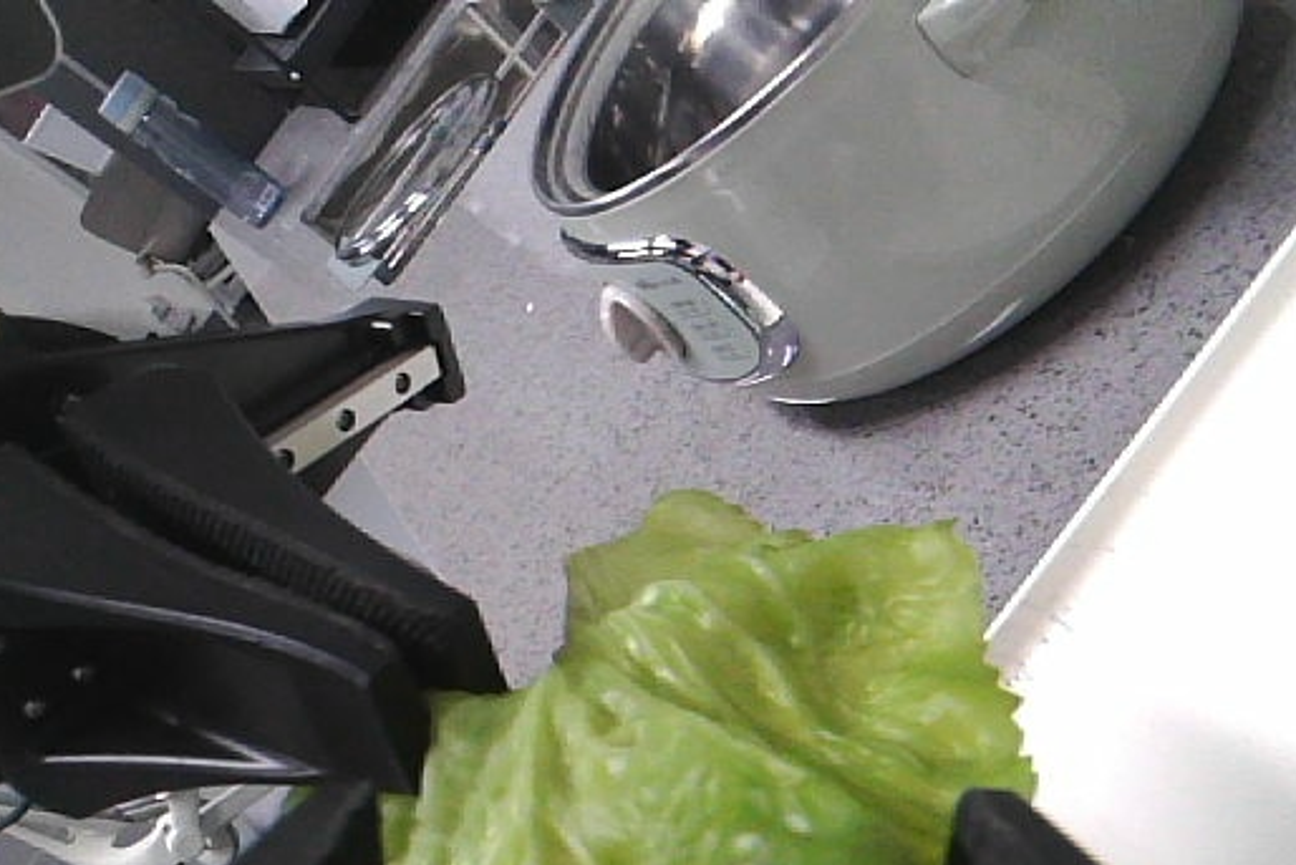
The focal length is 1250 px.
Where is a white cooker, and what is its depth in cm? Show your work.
Position in the image: (818, 195)
Endpoints: (543, 200), (1143, 200)
Apparent size = 1143 - 543 = 600 px
Real size ~ 19.1 cm
Distance = focal length * real size / apparent size = 1250 * 19.1 / 600 = 39.8 cm
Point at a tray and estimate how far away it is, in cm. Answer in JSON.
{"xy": [1239, 644], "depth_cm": 31.5}
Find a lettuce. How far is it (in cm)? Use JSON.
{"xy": [666, 856], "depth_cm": 12.5}
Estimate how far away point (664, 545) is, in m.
0.173
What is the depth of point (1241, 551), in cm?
32.9
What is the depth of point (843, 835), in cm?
12.2
